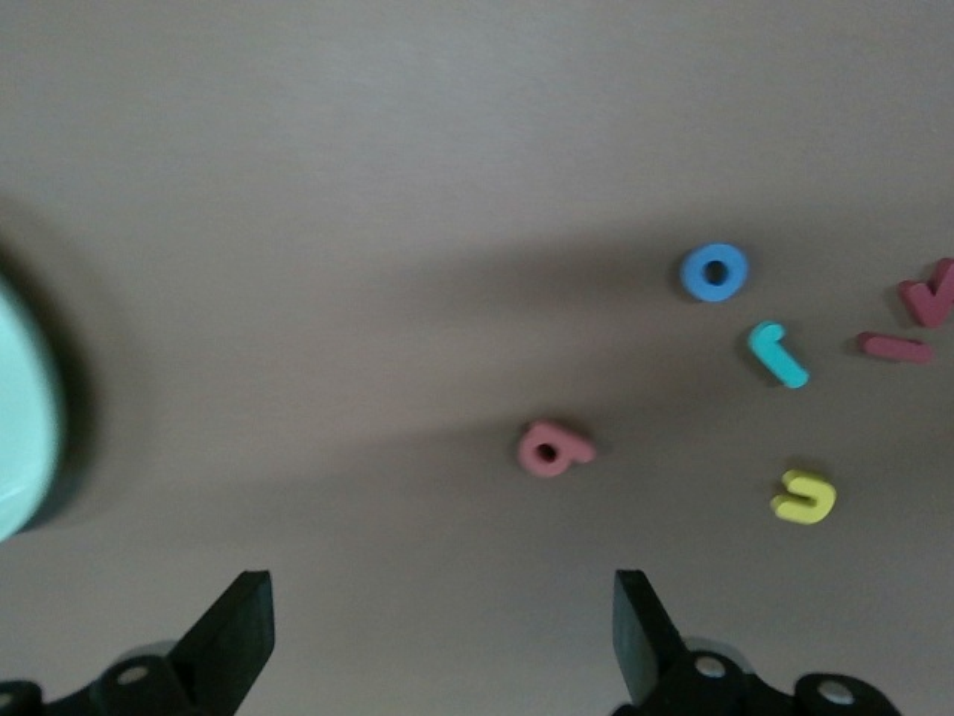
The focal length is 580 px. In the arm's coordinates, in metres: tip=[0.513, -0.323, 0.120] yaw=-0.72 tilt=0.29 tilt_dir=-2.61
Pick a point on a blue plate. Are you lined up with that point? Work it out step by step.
Blue plate: at (24, 484)
Where the gripper would land: (482, 404)
Error right in the picture ≈ -0.235 m
Error up in the picture ≈ -0.040 m
Picture right, in the arm's axes = (cos(yaw), sin(yaw)) = (cos(-0.72), sin(-0.72)) = (0.752, -0.659)
Picture up, in the arm's axes = (-sin(yaw), cos(yaw)) = (0.659, 0.752)
Move = error right · picture right + error up · picture up = -0.235 · (0.752, -0.659) + (-0.040) · (0.659, 0.752) = (-0.203, 0.125) m
Target = tip + move = (0.513, -0.323) + (-0.203, 0.125) = (0.310, -0.198) m
Length of the move = √((-0.203)² + 0.125²) = 0.238 m
Lined up (within 0.02 m)? 0.238 ≥ 0.02, so no
